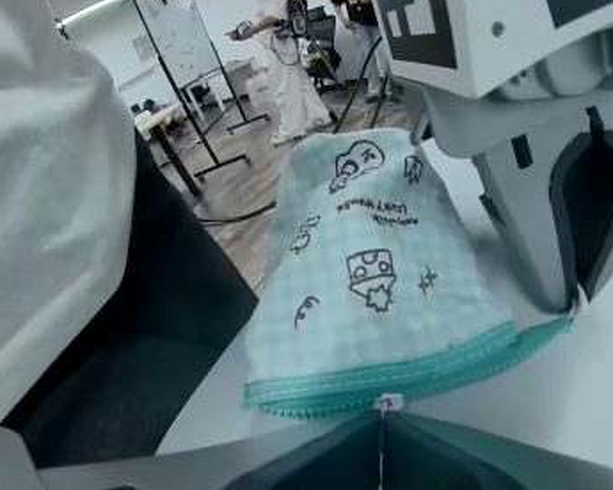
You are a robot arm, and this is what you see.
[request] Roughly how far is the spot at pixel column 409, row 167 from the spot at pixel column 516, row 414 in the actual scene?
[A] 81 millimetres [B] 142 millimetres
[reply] [B]
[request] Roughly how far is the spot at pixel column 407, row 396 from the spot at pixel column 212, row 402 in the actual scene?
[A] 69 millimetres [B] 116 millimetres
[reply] [B]
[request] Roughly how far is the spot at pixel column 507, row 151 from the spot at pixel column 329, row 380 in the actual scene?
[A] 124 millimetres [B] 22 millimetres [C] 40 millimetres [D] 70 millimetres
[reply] [A]
